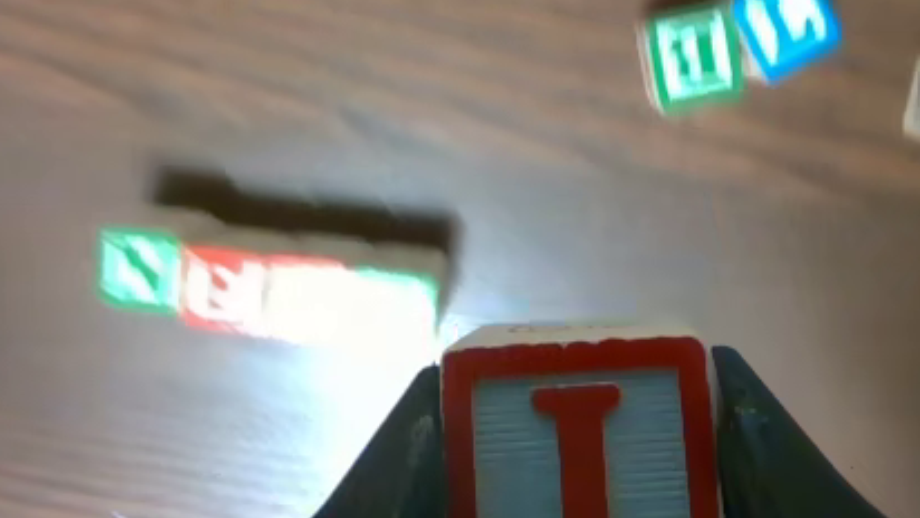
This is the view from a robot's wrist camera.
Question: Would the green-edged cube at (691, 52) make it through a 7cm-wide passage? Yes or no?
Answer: yes

